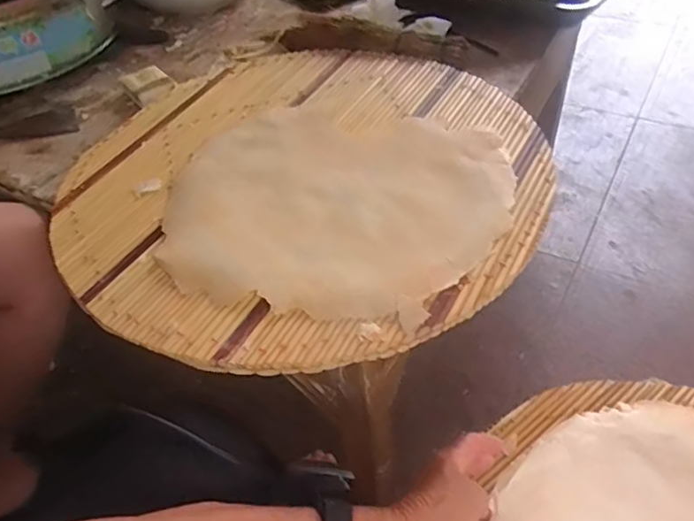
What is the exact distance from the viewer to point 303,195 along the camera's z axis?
0.62m

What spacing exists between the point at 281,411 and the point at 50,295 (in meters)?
0.48

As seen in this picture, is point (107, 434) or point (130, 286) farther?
point (107, 434)

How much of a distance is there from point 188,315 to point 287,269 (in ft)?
0.33

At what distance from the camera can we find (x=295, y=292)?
50.8 centimetres

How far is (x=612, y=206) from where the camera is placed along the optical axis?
1.34m

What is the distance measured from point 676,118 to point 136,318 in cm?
158.1

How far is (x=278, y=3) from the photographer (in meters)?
1.29

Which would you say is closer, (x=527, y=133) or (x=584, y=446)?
(x=584, y=446)

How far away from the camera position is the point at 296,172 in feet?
2.16

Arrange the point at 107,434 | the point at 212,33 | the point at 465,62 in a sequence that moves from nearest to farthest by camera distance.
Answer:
the point at 465,62, the point at 107,434, the point at 212,33

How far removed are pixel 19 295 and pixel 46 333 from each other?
0.10 metres

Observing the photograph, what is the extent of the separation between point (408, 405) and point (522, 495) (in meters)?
0.43

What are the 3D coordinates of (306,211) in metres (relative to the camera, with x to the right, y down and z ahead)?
(-0.042, -0.050, 0.599)

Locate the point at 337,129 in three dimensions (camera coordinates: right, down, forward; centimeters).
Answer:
(-1.2, -16.2, 72.1)

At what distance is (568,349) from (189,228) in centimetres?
73.1

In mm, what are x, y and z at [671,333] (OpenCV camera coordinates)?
(597, 135, 1061)

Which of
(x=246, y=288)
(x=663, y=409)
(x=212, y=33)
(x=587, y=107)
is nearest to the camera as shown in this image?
(x=246, y=288)

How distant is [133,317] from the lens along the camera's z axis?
0.50 meters

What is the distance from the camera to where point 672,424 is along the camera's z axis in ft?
1.89

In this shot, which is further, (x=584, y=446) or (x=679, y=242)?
(x=679, y=242)

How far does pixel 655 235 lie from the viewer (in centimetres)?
124.8

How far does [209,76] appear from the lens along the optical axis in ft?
3.13
